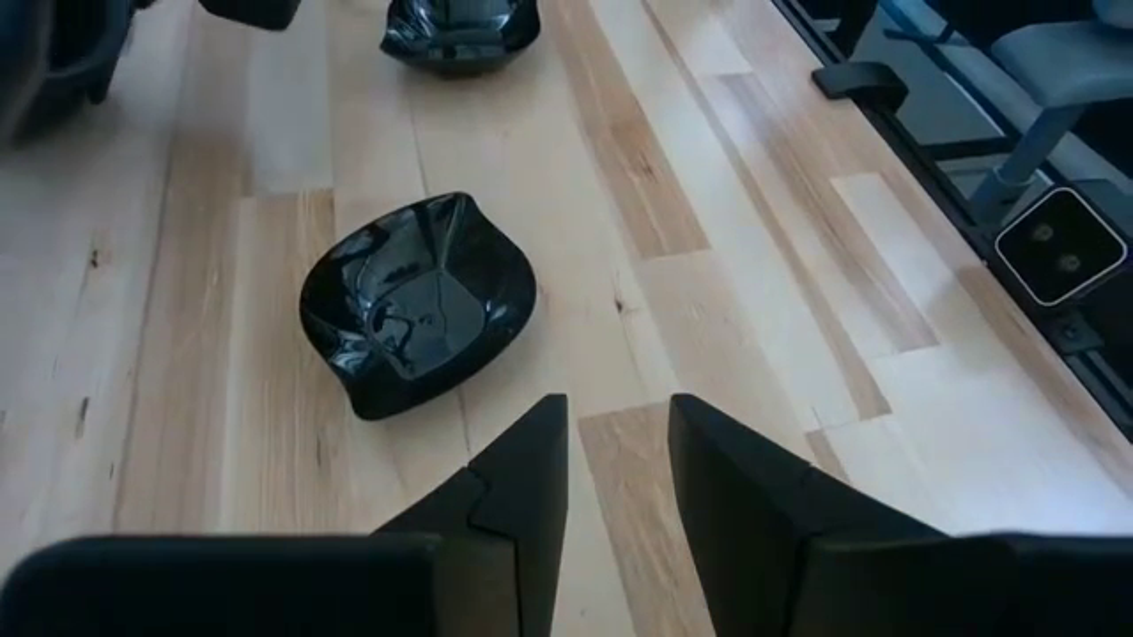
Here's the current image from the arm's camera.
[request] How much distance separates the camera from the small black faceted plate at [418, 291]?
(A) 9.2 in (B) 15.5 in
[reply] A
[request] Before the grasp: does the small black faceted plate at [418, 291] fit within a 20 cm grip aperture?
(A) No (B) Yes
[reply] B
